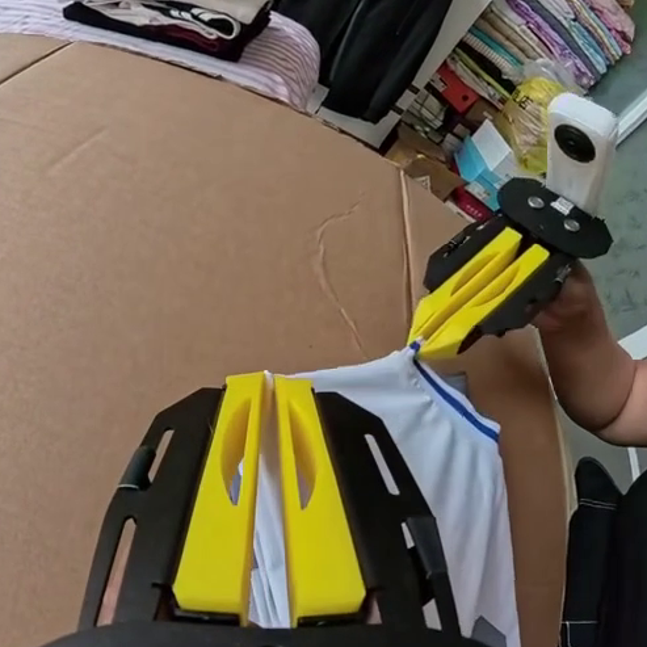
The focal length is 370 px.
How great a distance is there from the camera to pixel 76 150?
12.16 inches

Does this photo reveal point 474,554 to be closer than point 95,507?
No

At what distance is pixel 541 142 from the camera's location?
5.691 ft

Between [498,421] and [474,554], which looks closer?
[474,554]

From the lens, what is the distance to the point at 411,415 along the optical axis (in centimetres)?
28.5

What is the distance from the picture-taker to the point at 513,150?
1866 millimetres

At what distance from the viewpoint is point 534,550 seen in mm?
346

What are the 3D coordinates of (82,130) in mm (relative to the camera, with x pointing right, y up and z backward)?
(-253, 227, -327)

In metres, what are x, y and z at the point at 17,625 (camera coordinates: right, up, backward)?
(-0.162, -0.160, -0.108)

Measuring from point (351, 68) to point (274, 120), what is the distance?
4.832 feet

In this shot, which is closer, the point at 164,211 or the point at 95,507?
the point at 95,507

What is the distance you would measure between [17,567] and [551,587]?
1.762 ft

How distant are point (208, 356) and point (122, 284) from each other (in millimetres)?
89

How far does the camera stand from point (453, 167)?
226.3 centimetres

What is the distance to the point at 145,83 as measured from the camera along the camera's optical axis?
0.430 meters

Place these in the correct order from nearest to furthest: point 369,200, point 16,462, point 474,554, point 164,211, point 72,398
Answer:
point 16,462
point 72,398
point 474,554
point 164,211
point 369,200

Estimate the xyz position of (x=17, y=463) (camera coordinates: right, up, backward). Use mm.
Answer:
(-178, -78, -157)

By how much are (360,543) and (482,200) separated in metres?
2.451

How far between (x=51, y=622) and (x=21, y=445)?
0.108m

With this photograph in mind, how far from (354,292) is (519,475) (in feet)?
0.940

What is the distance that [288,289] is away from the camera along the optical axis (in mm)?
338

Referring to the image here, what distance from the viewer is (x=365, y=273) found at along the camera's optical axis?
1.338 feet

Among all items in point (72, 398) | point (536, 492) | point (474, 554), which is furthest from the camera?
point (536, 492)
